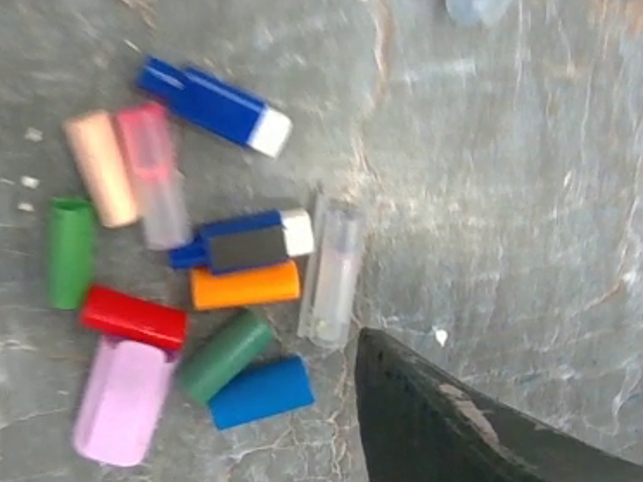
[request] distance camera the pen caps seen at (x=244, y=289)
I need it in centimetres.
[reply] 21.3 cm
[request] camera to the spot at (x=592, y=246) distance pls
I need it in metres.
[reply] 0.239 m
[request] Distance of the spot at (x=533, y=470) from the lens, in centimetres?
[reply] 8.5 cm
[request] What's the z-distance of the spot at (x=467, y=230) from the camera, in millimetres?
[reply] 230 mm
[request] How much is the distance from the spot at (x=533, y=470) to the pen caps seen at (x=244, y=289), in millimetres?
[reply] 136 mm
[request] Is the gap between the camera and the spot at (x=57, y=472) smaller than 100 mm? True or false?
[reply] false
